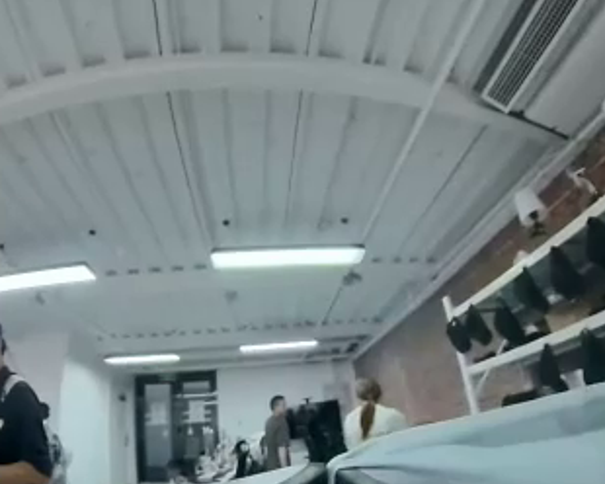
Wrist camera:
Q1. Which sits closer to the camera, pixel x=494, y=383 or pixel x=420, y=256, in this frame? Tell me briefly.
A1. Depth-wise, of pixel x=494, y=383 and pixel x=420, y=256, the nearer is pixel x=494, y=383.

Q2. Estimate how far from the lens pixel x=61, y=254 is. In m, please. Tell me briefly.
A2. Pixel x=61, y=254 lies at roughly 2.38 m from the camera.

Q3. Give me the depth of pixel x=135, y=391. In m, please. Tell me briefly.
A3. The camera sees pixel x=135, y=391 at a depth of 4.52 m.

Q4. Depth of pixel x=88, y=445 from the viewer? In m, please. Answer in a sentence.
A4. The distance from the camera to pixel x=88, y=445 comes out to 3.20 m.

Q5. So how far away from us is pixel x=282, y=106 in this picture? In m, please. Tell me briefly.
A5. The depth at pixel x=282, y=106 is 1.71 m.

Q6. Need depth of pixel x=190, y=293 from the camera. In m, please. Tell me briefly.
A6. The depth of pixel x=190, y=293 is 3.37 m.

